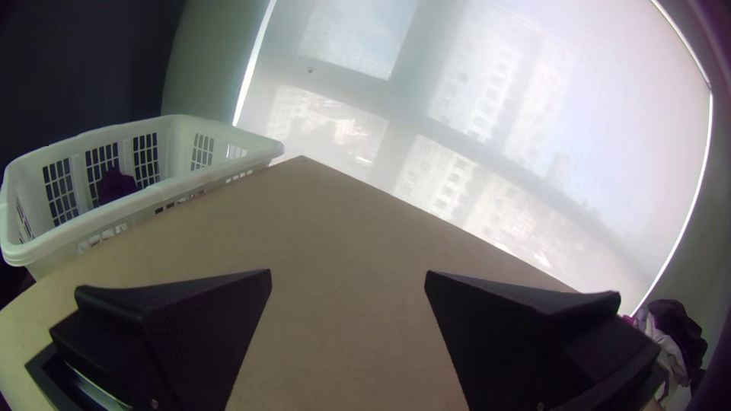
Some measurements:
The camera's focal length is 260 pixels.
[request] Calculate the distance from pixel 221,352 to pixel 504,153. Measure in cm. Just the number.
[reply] 78.8
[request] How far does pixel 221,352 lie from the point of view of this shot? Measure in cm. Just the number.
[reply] 6.6
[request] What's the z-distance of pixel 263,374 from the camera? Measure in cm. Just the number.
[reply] 14.8
